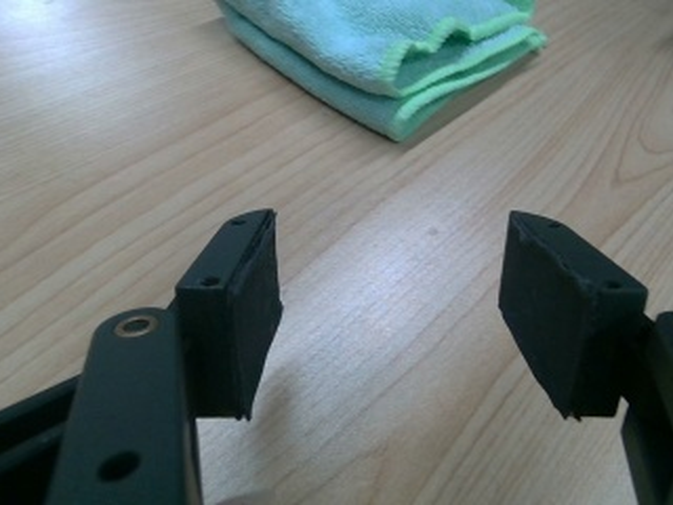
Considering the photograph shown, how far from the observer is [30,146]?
173 millimetres

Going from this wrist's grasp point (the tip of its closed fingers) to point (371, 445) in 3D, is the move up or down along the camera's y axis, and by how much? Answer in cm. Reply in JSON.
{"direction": "down", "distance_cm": 5.4}

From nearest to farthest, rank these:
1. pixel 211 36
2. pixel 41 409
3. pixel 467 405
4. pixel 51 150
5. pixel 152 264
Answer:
pixel 41 409 < pixel 467 405 < pixel 152 264 < pixel 51 150 < pixel 211 36

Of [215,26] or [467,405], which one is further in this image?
[215,26]

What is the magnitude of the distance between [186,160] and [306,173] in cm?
4.4

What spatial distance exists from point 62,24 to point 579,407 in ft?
0.847

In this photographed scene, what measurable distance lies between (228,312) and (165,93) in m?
0.153

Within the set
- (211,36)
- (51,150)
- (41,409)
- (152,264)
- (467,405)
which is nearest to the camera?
(41,409)

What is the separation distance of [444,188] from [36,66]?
17.9 cm

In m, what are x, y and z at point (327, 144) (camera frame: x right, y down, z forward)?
(-0.003, -0.043, 0.180)

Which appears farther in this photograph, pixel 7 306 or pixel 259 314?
pixel 7 306

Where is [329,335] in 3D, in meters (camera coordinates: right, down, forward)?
(-0.002, 0.024, 0.135)

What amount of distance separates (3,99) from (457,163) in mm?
181

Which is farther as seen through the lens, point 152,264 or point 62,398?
point 152,264

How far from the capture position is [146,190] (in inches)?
6.42

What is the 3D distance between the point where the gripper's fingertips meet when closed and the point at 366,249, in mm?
46

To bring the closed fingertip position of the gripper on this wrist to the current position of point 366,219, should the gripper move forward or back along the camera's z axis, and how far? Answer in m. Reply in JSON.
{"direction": "forward", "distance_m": 0.052}

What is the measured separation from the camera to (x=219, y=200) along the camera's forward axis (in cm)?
16.2

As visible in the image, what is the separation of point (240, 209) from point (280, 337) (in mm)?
51

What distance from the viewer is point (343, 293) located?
0.143 meters

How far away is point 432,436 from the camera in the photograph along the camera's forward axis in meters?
0.119

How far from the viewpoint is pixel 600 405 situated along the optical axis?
0.076m

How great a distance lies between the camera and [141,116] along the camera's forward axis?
18.4 centimetres

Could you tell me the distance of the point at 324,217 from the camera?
0.523 ft

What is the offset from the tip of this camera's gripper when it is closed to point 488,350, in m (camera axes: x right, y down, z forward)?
(0.035, 0.034, 0.026)

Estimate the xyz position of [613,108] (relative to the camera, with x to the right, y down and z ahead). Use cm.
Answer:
(12.8, -6.7, 20.4)

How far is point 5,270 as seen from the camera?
5.62 inches
